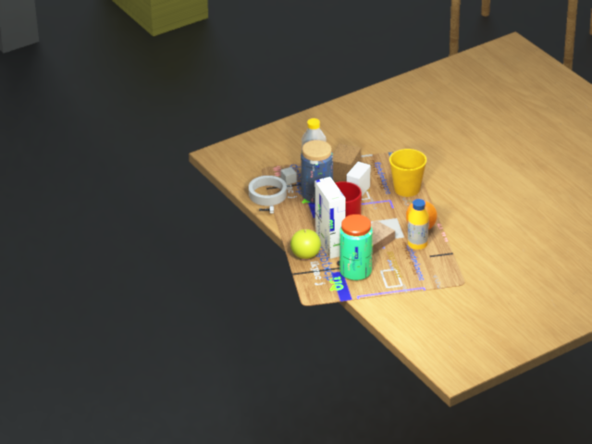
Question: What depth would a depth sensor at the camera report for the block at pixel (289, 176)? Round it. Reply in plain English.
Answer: The block at pixel (289, 176) sits about 16 ft away.

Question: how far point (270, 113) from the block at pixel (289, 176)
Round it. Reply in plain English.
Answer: About 5 ft apart.

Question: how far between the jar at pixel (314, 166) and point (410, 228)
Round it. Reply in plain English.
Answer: approx 1 ft

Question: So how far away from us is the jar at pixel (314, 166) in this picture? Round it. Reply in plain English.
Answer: Depth: 15 ft.

